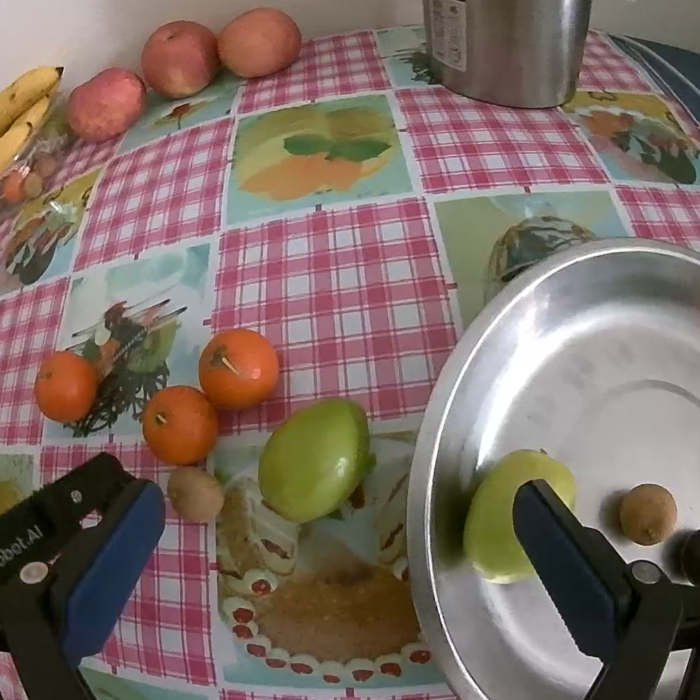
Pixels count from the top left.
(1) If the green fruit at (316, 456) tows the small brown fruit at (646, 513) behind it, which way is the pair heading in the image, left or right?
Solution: left
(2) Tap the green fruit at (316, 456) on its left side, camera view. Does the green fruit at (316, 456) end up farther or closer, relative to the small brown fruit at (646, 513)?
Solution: closer
